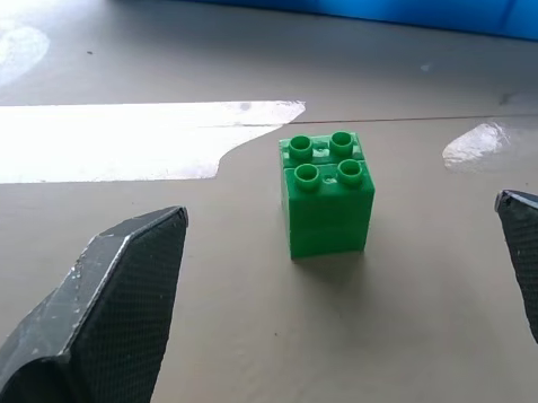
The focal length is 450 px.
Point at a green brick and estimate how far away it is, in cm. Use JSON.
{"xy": [327, 183], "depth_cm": 15.3}
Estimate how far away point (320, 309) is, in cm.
16.1
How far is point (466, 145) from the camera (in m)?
0.227
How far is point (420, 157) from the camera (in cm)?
21.9
